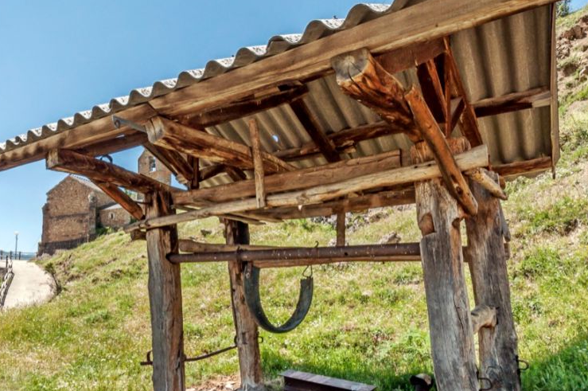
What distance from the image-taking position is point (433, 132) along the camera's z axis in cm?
292

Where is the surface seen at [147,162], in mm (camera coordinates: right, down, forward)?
(-2961, -655, 8110)

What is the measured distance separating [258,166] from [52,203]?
38.8 m

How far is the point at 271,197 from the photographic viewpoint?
3.91 meters

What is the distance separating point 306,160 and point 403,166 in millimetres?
2347

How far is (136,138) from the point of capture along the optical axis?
403cm

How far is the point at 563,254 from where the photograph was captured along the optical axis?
8.49 metres

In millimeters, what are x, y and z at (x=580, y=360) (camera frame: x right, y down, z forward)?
(3151, 1841, 4630)

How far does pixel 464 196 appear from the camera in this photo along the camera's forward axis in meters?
3.40

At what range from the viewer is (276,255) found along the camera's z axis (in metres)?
4.53

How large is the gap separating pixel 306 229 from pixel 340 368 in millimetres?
10424

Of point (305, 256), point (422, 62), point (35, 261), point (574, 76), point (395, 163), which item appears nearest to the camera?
point (422, 62)

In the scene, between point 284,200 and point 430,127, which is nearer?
point 430,127

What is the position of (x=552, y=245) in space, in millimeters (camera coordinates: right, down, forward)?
(5342, 1091, 8942)

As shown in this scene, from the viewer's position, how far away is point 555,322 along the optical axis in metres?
6.50

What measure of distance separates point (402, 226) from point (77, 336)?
956 cm

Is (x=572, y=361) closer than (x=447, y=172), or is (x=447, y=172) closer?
(x=447, y=172)

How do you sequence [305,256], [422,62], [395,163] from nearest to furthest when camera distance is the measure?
1. [422,62]
2. [395,163]
3. [305,256]

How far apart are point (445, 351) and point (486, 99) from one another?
2.48 meters

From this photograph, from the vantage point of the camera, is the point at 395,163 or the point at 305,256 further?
the point at 305,256

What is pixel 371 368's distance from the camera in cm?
642

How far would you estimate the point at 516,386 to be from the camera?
434 centimetres

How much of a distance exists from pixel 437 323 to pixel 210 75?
2503 millimetres
